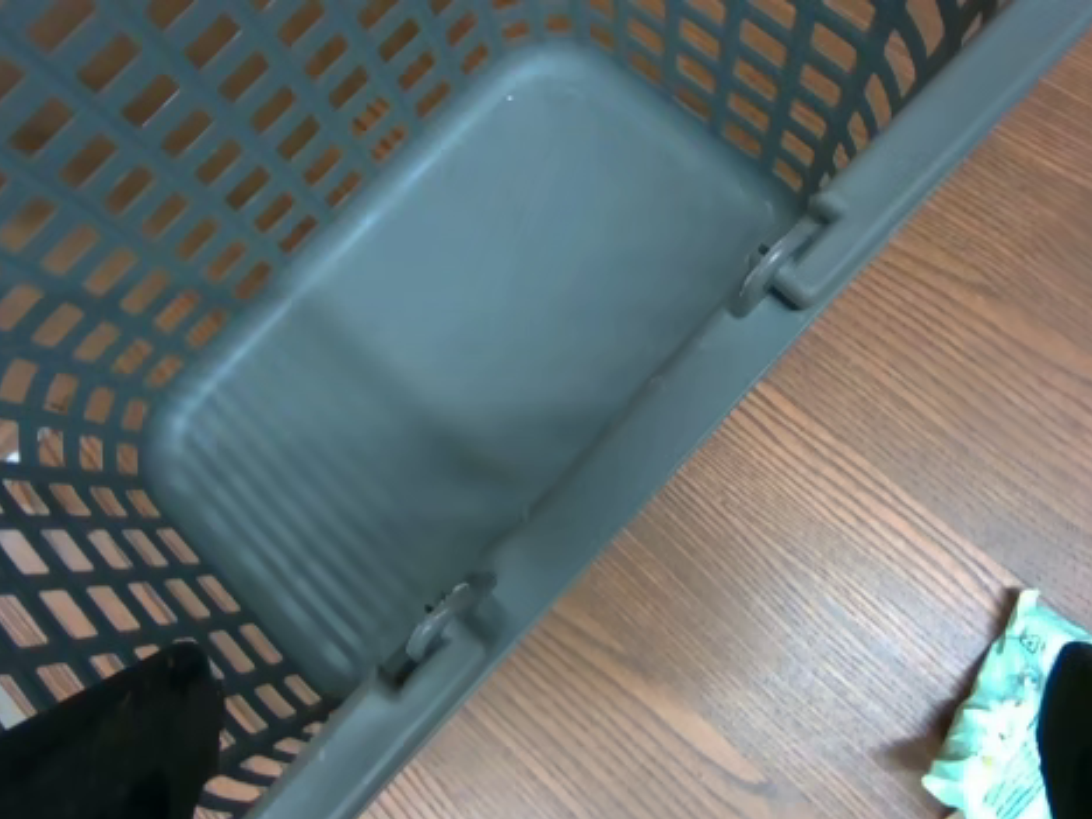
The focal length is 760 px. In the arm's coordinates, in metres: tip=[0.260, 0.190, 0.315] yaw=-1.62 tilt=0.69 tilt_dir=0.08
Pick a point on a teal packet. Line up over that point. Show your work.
Teal packet: at (981, 780)
Going straight down, the gripper lands at: (655, 623)
Gap right in the picture ≈ 0.156 m
Gap up in the picture ≈ -0.071 m
Picture right, in the arm's axes = (cos(yaw), sin(yaw)) = (cos(-1.62), sin(-1.62)) = (-0.049, -0.999)
Picture up, in the arm's axes = (-sin(yaw), cos(yaw)) = (0.999, -0.049)
Move = gap right * picture right + gap up * picture up = 0.156 * (-0.049, -0.999) + (-0.071) * (0.999, -0.049) = (-0.079, -0.152) m
New position = tip + move = (0.260, 0.190) + (-0.079, -0.152) = (0.181, 0.038) m
Length of the move = sqrt((-0.079)^2 + (-0.152)^2) = 0.171 m
Lined up already (within 0.02 m)? 0.171 >= 0.02, so no
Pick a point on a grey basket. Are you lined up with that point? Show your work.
Grey basket: at (334, 278)
Going straight down, the gripper lands at: (655, 623)
Gap right in the picture ≈ -0.188 m
Gap up in the picture ≈ 0.195 m
Picture right, in the arm's axes = (cos(yaw), sin(yaw)) = (cos(-1.62), sin(-1.62)) = (-0.049, -0.999)
Picture up, in the arm's axes = (-sin(yaw), cos(yaw)) = (0.999, -0.049)
Move = gap right * picture right + gap up * picture up = -0.188 * (-0.049, -0.999) + 0.195 * (0.999, -0.049) = (0.204, 0.178) m
New position = tip + move = (0.260, 0.190) + (0.204, 0.178) = (0.464, 0.368) m
Length of the move = sqrt(0.204^2 + 0.178^2) = 0.271 m
Lined up (within 0.02 m)? 0.271 >= 0.02, so no
